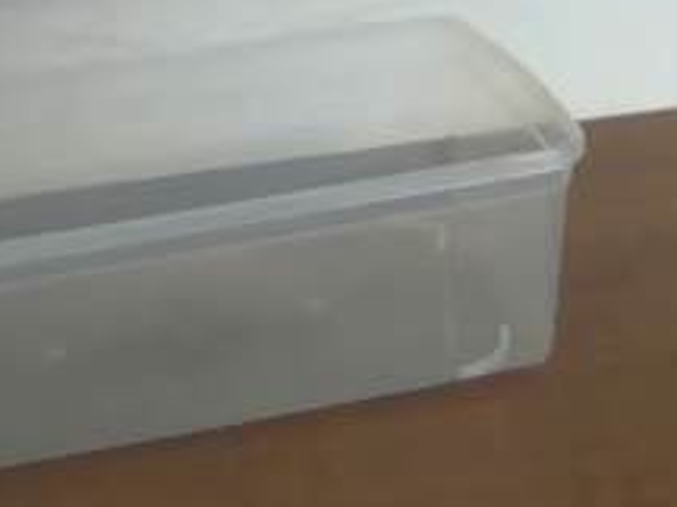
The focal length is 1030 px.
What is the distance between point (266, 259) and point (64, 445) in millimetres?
113

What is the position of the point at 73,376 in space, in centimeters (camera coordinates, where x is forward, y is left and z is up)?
(36.8, 9.5, -4.4)

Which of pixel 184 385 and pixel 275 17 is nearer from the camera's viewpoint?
pixel 184 385

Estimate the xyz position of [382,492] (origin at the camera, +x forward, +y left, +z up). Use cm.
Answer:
(36.1, -1.5, -8.5)

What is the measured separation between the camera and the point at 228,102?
61.1 cm

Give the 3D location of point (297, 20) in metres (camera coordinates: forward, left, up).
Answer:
(0.595, 0.024, 0.133)

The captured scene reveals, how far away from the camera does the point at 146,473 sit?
38.2 cm

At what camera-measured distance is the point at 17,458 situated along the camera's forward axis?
1.277ft

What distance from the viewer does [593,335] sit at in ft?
1.426

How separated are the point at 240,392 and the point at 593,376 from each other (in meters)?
0.141

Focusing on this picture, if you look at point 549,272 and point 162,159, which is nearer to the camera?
point 549,272

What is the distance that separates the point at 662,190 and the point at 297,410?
25.6cm

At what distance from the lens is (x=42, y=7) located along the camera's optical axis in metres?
0.573

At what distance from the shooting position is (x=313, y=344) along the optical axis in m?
0.384

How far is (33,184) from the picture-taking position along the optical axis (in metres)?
0.619

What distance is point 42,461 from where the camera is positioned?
0.393m

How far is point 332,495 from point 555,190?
0.436 ft

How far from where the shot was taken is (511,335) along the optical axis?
0.403 metres

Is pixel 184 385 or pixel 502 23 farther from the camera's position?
pixel 502 23

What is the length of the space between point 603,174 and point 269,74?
201 millimetres

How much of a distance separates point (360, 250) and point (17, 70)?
0.315 meters
